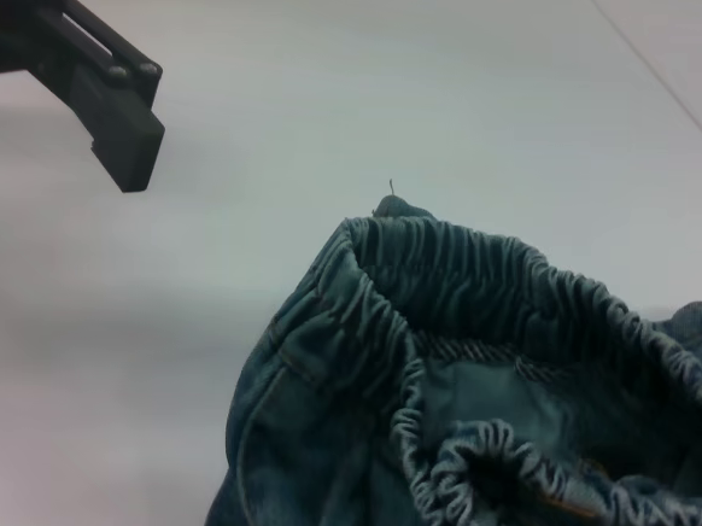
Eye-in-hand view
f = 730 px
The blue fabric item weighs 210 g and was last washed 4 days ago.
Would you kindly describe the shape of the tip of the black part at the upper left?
Blocky and angular
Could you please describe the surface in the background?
It is a plain, smooth, whitish surface.
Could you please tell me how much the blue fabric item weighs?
210 g
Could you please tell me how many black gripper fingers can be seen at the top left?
There is one black gripper finger at the top left.
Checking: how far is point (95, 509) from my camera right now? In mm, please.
~247 millimeters
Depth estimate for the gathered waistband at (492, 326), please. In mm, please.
~272 millimeters
